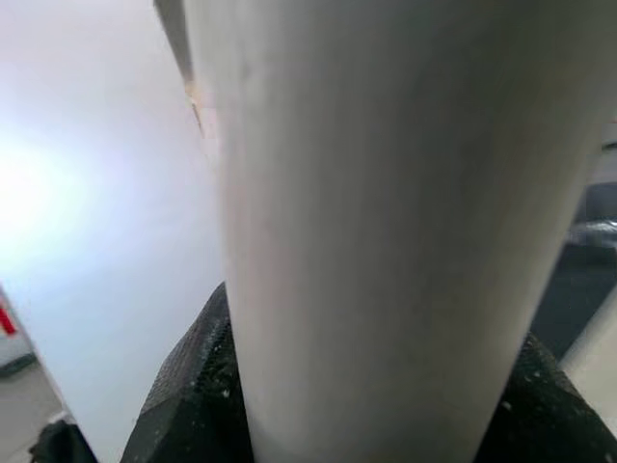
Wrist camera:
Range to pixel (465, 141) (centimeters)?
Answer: 4.5 centimeters
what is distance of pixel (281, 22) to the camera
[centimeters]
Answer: 4.2 centimeters
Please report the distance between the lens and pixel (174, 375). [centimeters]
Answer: 6.1 centimeters
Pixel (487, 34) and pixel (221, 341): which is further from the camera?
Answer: Pixel (221, 341)
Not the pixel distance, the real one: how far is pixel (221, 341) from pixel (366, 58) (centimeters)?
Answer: 4.8 centimeters
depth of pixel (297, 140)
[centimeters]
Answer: 4.7 centimeters
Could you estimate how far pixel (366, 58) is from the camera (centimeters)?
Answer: 4.2 centimeters
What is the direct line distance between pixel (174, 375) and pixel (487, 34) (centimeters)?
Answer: 6.2 centimeters
